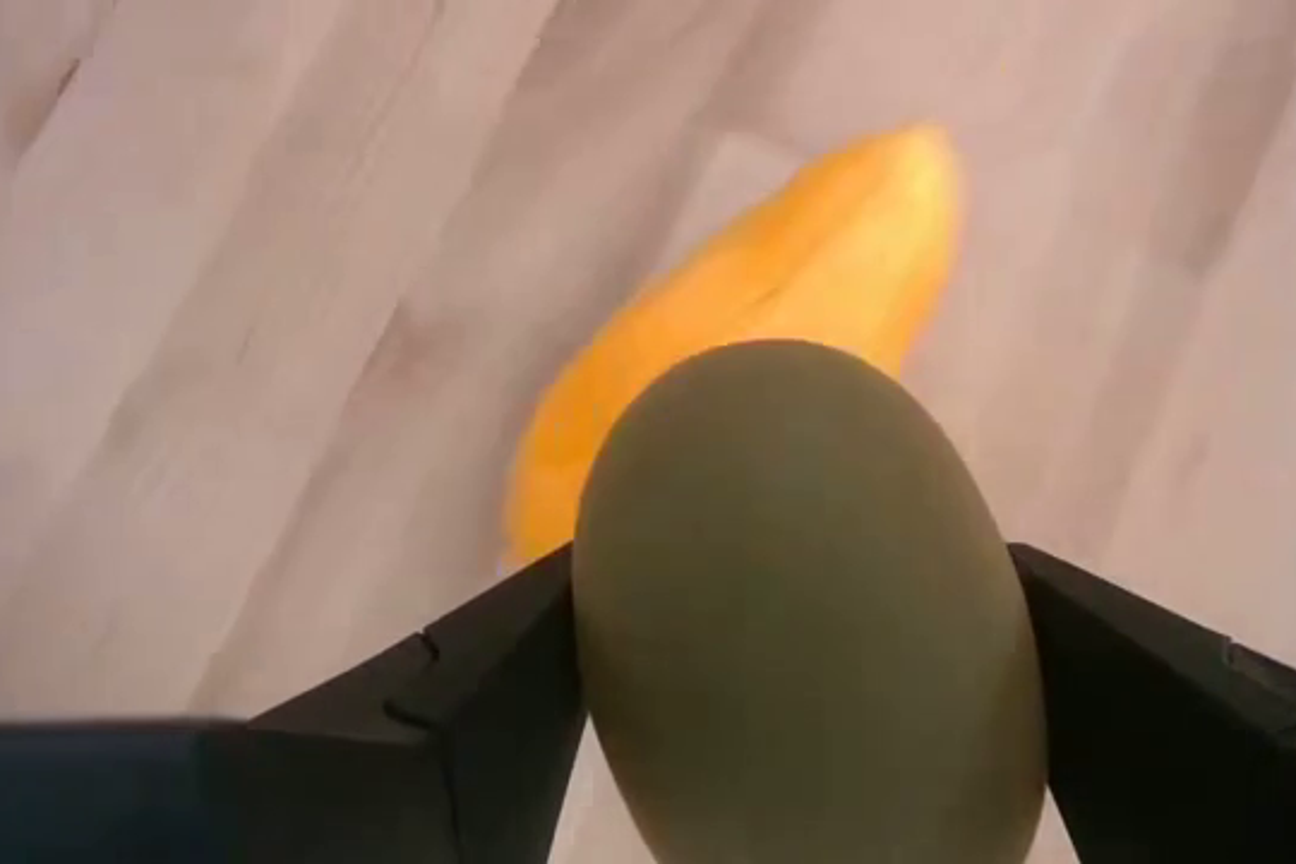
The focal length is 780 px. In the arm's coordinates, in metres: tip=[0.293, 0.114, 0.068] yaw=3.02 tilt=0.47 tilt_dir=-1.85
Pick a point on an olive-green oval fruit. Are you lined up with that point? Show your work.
Olive-green oval fruit: at (807, 639)
Where the gripper would land: (814, 568)
Gap right in the picture ≈ -0.005 m
Gap up in the picture ≈ -0.005 m
Picture right, in the arm's axes = (cos(yaw), sin(yaw)) = (cos(3.02), sin(3.02)) = (-0.993, 0.121)
Picture up, in the arm's axes = (-sin(yaw), cos(yaw)) = (-0.121, -0.993)
Move = gap right * picture right + gap up * picture up = -0.005 * (-0.993, 0.121) + (-0.005) * (-0.121, -0.993) = (0.006, 0.004) m
New position = tip + move = (0.293, 0.114) + (0.006, 0.004) = (0.299, 0.118) m
Distance to move = sqrt(0.006^2 + 0.004^2) = 0.007 m
Lined up (within 0.02 m)? 0.007 < 0.02, so yes
